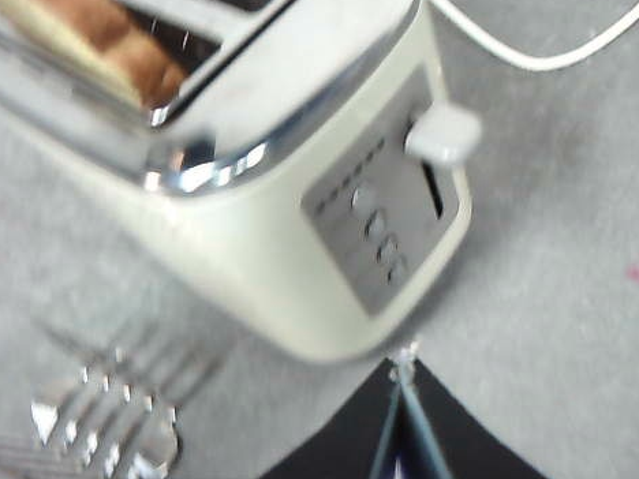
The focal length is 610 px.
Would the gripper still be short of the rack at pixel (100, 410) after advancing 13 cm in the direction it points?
yes
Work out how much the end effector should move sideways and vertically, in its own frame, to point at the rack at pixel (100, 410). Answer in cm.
left by 19 cm; down by 16 cm
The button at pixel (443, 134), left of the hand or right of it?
right
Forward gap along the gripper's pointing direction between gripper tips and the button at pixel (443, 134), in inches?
6 in
